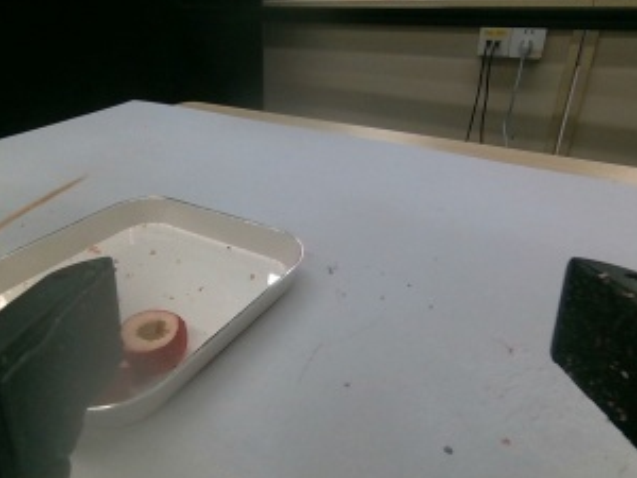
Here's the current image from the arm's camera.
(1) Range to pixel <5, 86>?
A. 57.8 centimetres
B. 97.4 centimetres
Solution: B
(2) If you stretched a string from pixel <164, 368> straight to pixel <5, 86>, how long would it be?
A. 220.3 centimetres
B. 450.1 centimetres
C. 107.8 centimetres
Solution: C
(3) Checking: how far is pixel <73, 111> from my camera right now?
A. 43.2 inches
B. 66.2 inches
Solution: A
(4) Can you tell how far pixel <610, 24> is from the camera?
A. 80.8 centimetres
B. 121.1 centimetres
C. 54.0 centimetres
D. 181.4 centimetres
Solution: B
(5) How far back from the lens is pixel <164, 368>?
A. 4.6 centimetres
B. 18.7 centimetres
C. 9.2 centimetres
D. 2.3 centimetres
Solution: B
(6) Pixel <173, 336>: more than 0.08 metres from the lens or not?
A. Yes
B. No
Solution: A
